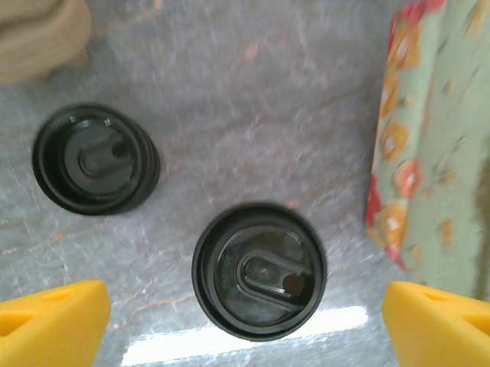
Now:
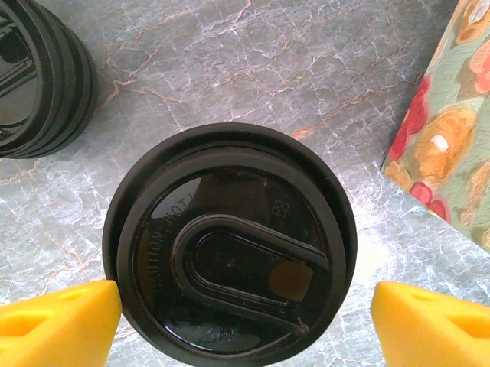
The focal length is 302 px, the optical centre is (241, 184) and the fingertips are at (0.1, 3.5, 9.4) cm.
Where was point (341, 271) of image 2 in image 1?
[319, 278]
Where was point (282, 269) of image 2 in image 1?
[289, 278]
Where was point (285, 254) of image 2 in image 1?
[290, 270]
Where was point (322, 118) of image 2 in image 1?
[305, 193]
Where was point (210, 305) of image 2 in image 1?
[252, 296]
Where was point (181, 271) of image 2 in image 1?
[239, 277]
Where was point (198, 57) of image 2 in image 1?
[223, 152]
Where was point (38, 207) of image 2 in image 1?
[103, 251]
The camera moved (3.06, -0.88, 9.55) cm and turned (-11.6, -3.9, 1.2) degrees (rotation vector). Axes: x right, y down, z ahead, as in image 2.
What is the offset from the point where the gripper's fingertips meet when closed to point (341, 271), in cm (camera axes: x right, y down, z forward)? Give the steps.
Match in image 1: (319, 278)
Lens distortion: small
With the camera's turn undone = (319, 278) rotated by (11.6, 3.9, -1.2) degrees = (339, 213)
Parallax in y = 213 - 271 = -58 px
Pixels from centre = 213 - 184 = 29 px
Depth = (focal length * move down - pixels from centre * move ahead) / parallax = (302 * (-0.88) - 29 * 9.55) / (-58) = (-265.76 - 276.95) / (-58) = -542.71 / (-58) = 9.4 cm
Right of the camera = (x - centre x) * depth / focal length = (341 - 241) * 9.4 / 302 = 3.1 cm
Down from the camera = (y - centre y) * depth / focal length = (271 - 184) * 9.4 / 302 = 2.7 cm
From the fingertips = (right, down, depth) - fingertips = (3.1, 2.7, 9.4) - (0.1, 3.5, 9.4) = (3.0, -0.8, 0.0) cm
Between the fingers? maybe
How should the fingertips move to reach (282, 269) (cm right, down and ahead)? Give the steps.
Match in image 1: (289, 278)
Lens distortion: small
With the camera's turn undone = (289, 278) rotated by (11.6, 3.9, -1.2) degrees = (309, 214)
Parallax in y = 214 - 269 = -55 px
Pixels from centre = 214 - 184 = 30 px
Depth = (focal length * move down - pixels from centre * move ahead) / parallax = (302 * (-0.88) - 30 * 9.55) / (-55) = (-265.76 - 286.5) / (-55) = -552.26 / (-55) = 10.0 cm
Right of the camera = (x - centre x) * depth / focal length = (282 - 241) * 10.0 / 302 = 1.4 cm
Down from the camera = (y - centre y) * depth / focal length = (269 - 184) * 10.0 / 302 = 2.8 cm
From the fingertips = (right, down, depth) - fingertips = (1.4, 2.8, 10.0) - (0.1, 3.5, 9.4) = (1.3, -0.7, 0.6) cm
Between the fingers? maybe
